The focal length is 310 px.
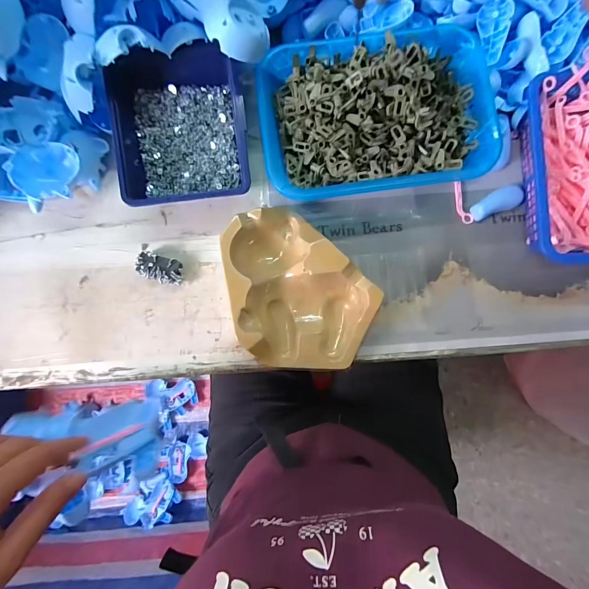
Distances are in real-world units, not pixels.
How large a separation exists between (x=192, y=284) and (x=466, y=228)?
34.9 cm

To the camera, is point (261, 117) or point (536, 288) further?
point (536, 288)

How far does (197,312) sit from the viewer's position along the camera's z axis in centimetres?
38.9

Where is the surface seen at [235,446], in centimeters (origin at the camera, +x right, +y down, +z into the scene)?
(-8.9, 22.8, 47.3)

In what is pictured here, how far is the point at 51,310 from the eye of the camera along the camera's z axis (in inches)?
15.08

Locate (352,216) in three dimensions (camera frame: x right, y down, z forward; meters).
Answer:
(0.074, -0.099, 0.398)

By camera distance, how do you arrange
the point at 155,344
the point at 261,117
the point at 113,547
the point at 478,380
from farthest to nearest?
the point at 478,380, the point at 113,547, the point at 155,344, the point at 261,117

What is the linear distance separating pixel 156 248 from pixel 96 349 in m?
0.142

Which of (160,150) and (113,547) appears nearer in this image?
(160,150)

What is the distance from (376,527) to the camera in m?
0.215

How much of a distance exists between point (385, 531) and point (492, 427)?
41.58 inches

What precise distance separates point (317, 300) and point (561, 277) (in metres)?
0.300

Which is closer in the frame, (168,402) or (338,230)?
(338,230)

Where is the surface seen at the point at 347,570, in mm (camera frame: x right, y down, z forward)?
(34, 174, 199)

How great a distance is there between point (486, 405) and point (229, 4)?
1.205m

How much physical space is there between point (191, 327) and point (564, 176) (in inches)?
18.23

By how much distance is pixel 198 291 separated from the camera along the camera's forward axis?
1.290ft

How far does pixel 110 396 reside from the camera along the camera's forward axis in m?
1.083

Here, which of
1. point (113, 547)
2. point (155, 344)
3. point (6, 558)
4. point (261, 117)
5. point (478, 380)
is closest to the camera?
point (6, 558)

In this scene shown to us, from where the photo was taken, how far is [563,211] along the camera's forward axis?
36.0 cm

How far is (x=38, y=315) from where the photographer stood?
38.4 cm

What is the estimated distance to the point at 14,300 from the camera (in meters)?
0.386

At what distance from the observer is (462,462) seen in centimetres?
103.9
